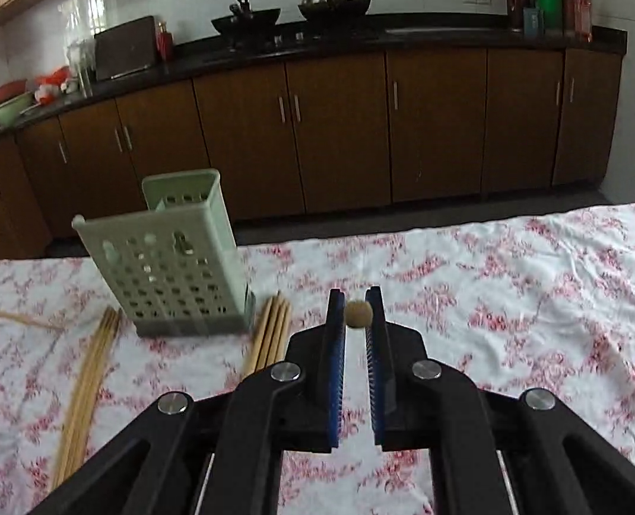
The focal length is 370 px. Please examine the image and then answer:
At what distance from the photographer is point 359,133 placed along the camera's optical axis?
1.336m

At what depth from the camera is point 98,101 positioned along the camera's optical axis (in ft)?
4.089

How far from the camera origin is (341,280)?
1.231 feet

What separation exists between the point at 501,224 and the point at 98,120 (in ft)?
5.130

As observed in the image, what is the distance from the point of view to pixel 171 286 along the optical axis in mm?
296

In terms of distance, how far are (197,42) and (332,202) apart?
3.616ft

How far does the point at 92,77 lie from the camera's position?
63.74 inches

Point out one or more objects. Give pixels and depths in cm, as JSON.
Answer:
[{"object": "wrinkled red-floral tablecloth", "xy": [564, 297], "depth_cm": 29.5}]

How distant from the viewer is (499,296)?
0.322 metres

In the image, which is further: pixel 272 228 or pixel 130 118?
pixel 272 228

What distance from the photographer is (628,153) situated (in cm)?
117.1

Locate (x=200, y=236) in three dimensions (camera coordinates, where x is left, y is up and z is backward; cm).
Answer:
(8.7, 1.4, -26.3)

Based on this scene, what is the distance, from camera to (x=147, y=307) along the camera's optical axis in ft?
1.031

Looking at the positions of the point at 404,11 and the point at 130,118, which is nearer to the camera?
the point at 130,118

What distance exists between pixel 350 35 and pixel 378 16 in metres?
0.404

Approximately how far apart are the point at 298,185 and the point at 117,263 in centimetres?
124.1

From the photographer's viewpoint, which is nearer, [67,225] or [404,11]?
[404,11]

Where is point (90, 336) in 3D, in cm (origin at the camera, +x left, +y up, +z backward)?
(24.9, -9.4, -34.1)
